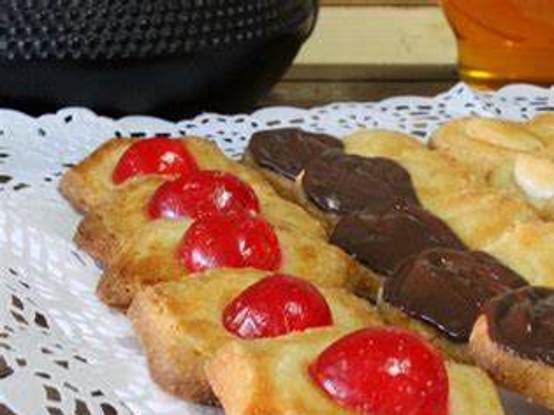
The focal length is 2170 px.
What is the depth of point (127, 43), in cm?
48.7
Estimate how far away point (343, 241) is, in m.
0.405
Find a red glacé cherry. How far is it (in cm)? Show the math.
Position in the image: (386, 375)
Edges: (315, 359), (447, 391)
Span in pixels = √((447 − 315)² + (391 − 359)²) = 136 px
Real span ≈ 2.1 cm
Distance = focal length × real span / span in pixels = 2170 × 2.1 / 136 = 33.5 cm
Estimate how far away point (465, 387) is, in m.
0.342
